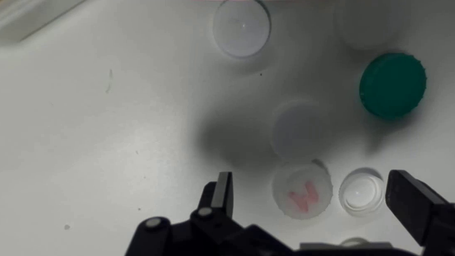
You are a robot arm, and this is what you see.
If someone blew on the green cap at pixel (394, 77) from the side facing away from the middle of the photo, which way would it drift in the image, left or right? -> left
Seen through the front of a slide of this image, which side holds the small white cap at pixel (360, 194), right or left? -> right
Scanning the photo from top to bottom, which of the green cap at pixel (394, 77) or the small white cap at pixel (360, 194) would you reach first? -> the green cap
